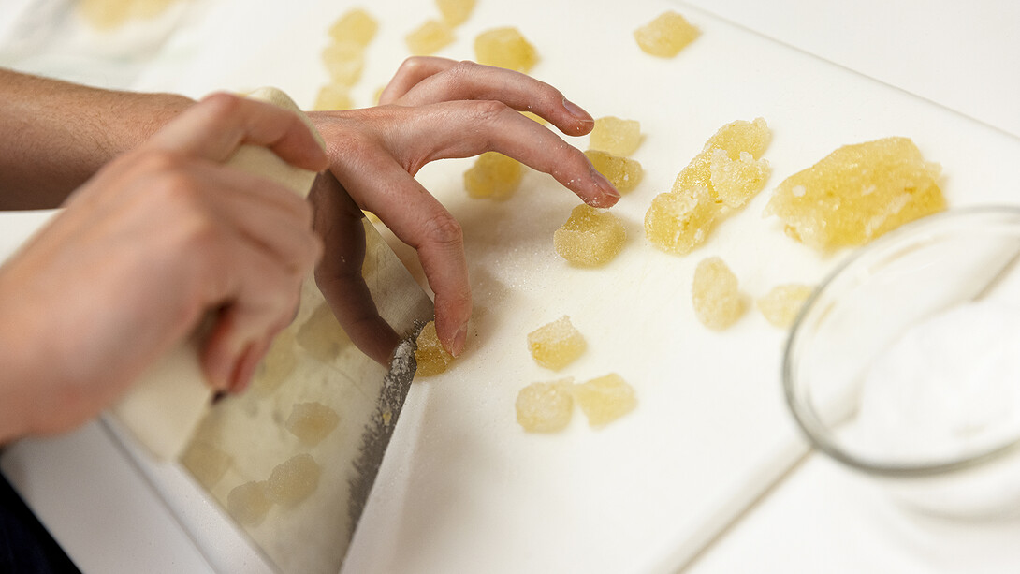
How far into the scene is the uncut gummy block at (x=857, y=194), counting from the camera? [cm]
About 41.8 centimeters.
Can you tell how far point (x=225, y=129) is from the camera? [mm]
It's roughly 348 millimeters from the lens.
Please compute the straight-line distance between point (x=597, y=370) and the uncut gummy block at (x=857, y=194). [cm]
The distance is about 10.5 centimeters.
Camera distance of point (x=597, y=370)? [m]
Roughly 0.429 meters from the viewpoint.
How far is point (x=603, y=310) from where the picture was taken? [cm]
44.2 centimeters or so.
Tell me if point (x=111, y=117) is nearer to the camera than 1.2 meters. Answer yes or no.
yes
